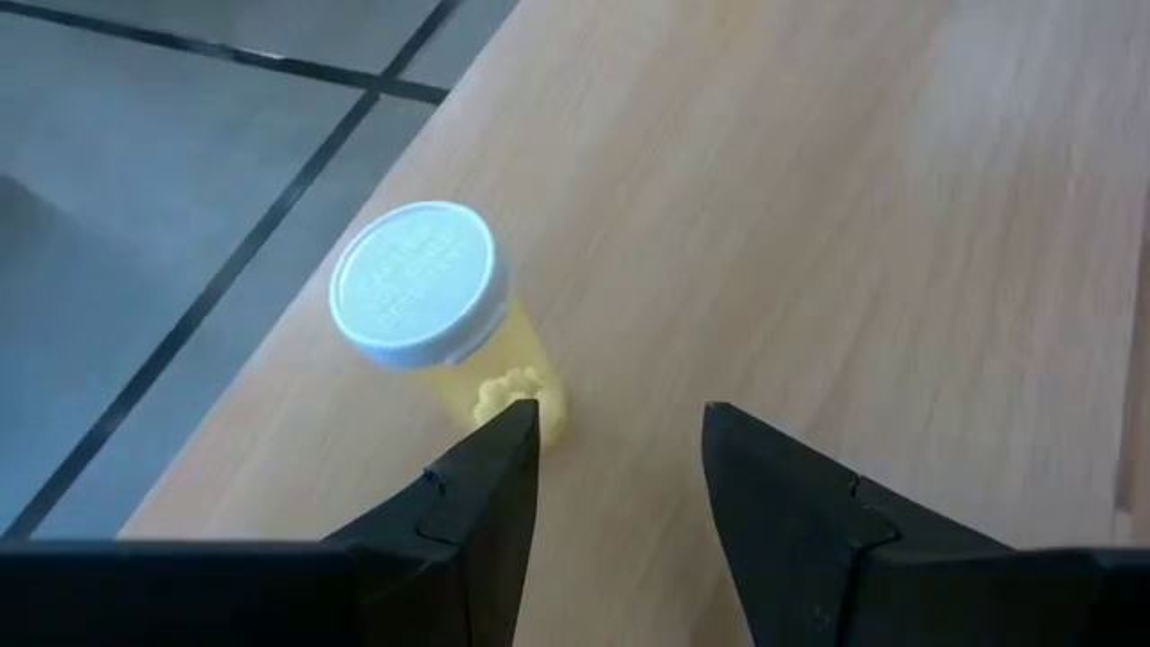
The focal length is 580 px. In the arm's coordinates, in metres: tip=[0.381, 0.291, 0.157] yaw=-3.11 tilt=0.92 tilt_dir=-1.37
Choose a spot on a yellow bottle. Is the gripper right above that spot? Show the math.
Yellow bottle: at (428, 313)
Going straight down, the gripper lands at: (647, 467)
Error right in the picture ≈ -0.023 m
Error up in the picture ≈ 0.003 m
Picture right, in the arm's axes = (cos(yaw), sin(yaw)) = (cos(-3.11), sin(-3.11)) = (-1.000, -0.032)
Picture up, in the arm's axes = (-sin(yaw), cos(yaw)) = (0.032, -1.000)
Move = error right × picture right + error up × picture up = -0.023 × (-1.000, -0.032) + 0.003 × (0.032, -1.000) = (0.023, -0.002) m
New position = tip + move = (0.381, 0.291) + (0.023, -0.002) = (0.404, 0.289) m
Distance to move = √(0.023² + (-0.002)²) = 0.023 m
Lined up (within 0.02 m)? 0.023 ≥ 0.02, so no
